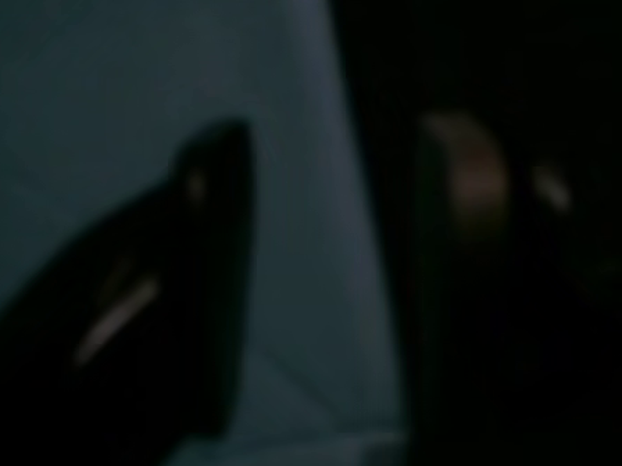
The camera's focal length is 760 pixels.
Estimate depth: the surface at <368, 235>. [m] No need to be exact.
Around 0.23 m

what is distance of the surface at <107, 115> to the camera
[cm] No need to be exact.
Around 27 cm

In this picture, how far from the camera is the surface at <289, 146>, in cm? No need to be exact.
Around 25 cm

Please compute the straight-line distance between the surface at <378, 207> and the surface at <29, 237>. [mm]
Around 118 mm

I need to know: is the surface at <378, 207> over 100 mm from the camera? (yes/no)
Yes

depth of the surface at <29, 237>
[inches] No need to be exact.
Around 10 in

